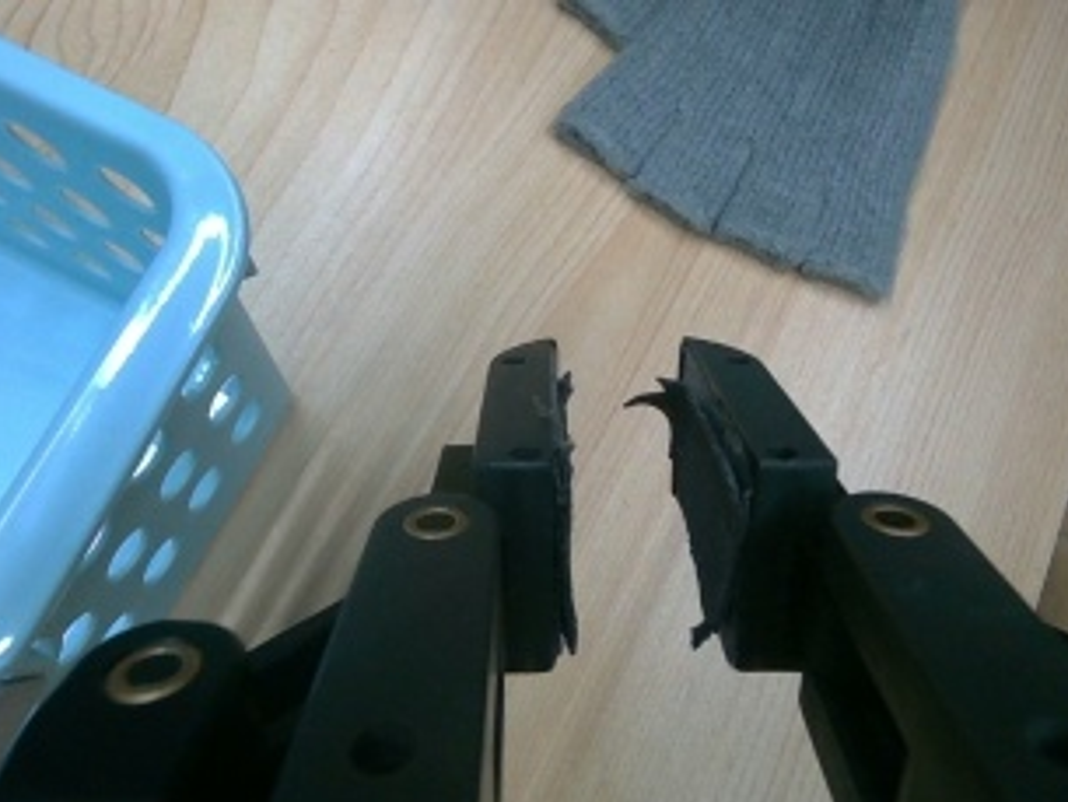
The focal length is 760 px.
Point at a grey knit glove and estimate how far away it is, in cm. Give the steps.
Location: (754, 113)
Edge pixels: (601, 76), (922, 150)
Size in the image = √((922 − 601)² + (150 − 76)²) = 329 px
True size ≈ 9.1 cm
Distance = focal length × true size ÷ size in the image = 760 × 9.1 ÷ 329 = 21.0 cm
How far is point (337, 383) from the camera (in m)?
0.18
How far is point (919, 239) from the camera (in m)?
0.20
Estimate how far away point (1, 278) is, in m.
0.17
